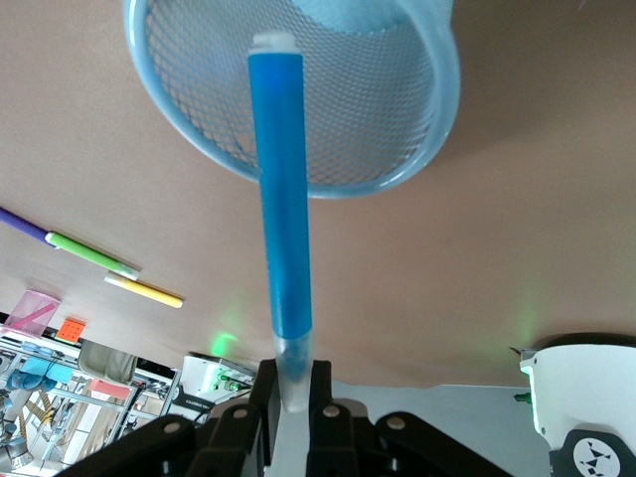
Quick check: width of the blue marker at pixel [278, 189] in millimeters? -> roughly 14 mm
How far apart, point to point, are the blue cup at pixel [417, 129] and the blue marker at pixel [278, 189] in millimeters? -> I'd say 49 mm.
